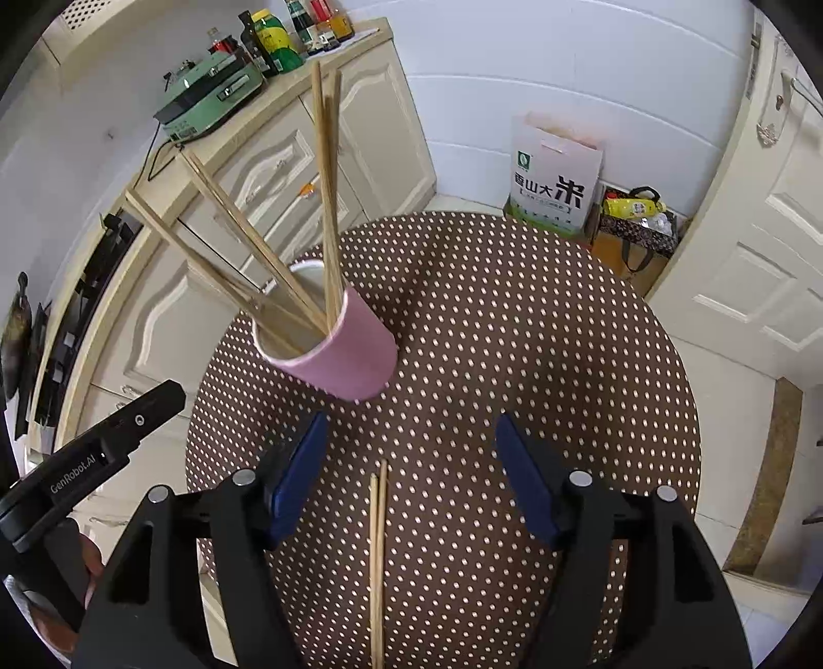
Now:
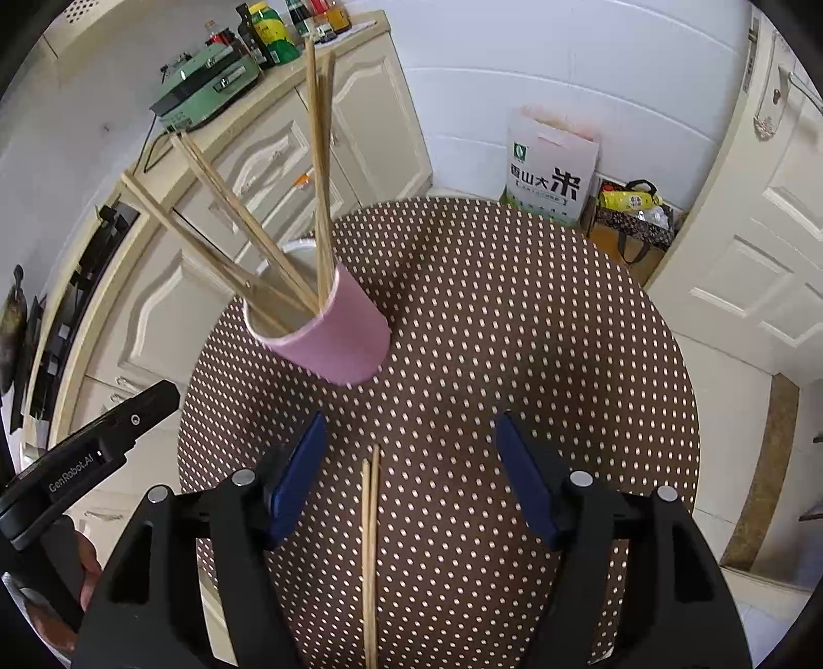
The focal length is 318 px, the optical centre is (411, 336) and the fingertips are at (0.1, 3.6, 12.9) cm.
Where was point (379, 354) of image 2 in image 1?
[386, 371]
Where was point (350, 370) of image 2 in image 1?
[358, 388]
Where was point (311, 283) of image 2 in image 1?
[319, 302]
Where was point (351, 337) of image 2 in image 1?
[359, 356]
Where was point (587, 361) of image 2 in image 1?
[591, 376]
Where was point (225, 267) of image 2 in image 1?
[230, 285]
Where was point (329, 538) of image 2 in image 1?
[338, 550]
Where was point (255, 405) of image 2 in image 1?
[264, 419]
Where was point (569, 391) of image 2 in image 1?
[573, 407]
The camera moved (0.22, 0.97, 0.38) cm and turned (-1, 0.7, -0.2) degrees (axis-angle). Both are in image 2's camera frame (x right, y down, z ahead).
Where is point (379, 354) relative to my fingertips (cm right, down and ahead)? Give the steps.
Match in image 1: (386, 371)
Lens distortion: too large to triangulate
Depth ≈ 26.7 cm
Right of the camera = (x − centre x) × depth / focal length = (379 − 411) × 26.7 / 318 = -2.7 cm
Down from the camera = (y − centre y) × depth / focal length = (354 − 336) × 26.7 / 318 = 1.5 cm
From the fingertips = (right, down, depth) − fingertips = (-2.7, 1.5, 26.7) − (0.1, 3.6, 12.9) = (-2.8, -2.1, 13.8) cm
Between the fingers? no
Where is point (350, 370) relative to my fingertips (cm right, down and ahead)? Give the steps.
Match in image 1: (358, 388)
Lens distortion: small
Without the rotation = (358, 388) rotated by (1, -0.7, 0.2) degrees = (354, 382)
Disparity in y = 382 − 370 = 12 px
Pixels from centre = 382 − 336 = 46 px
Depth = (focal length × move down − pixels from centre × move ahead) / disparity = (318 × 0.97 − 46 × 0.38) / 12 = (308.46 − 17.48) / 12 = 290.98 / 12 = 24.2 cm
Right of the camera = (x − centre x) × depth / focal length = (350 − 411) × 24.2 / 318 = -4.6 cm
Down from the camera = (y − centre y) × depth / focal length = (370 − 336) × 24.2 / 318 = 2.6 cm
From the fingertips = (right, down, depth) − fingertips = (-4.6, 2.6, 24.2) − (0.1, 3.6, 12.9) = (-4.7, -1.0, 11.3) cm
Between the fingers? no
